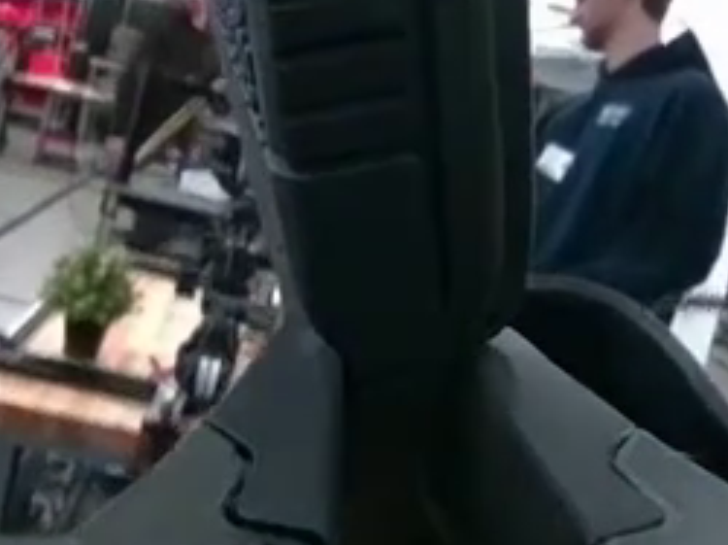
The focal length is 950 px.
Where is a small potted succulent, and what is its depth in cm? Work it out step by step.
Position in the image: (91, 275)
Edge pixels: (73, 252), (105, 330)
Size in pixels = √((105 − 73)² + (330 − 252)²) = 84 px
Real size ≈ 16.6 cm
Depth = focal length × real size / size in pixels = 950 × 16.6 / 84 = 187.7 cm
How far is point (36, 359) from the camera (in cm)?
179.1
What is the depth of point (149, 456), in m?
1.602
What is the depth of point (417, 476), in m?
0.090
